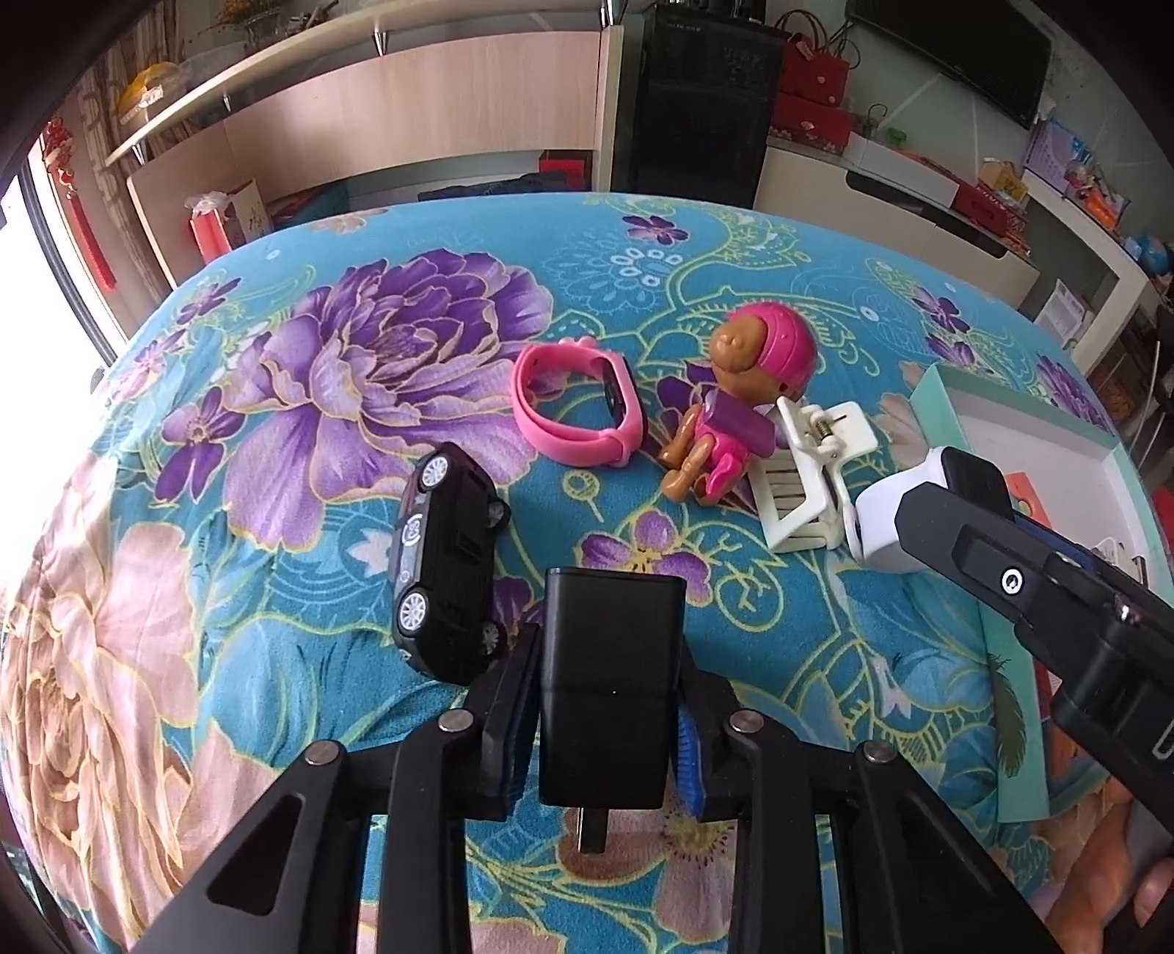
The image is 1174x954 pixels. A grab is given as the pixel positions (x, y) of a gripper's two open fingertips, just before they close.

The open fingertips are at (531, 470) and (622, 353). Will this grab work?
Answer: Yes

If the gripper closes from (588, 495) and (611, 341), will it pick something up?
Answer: Yes

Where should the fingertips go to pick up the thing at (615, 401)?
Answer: [[508, 472], [649, 362]]

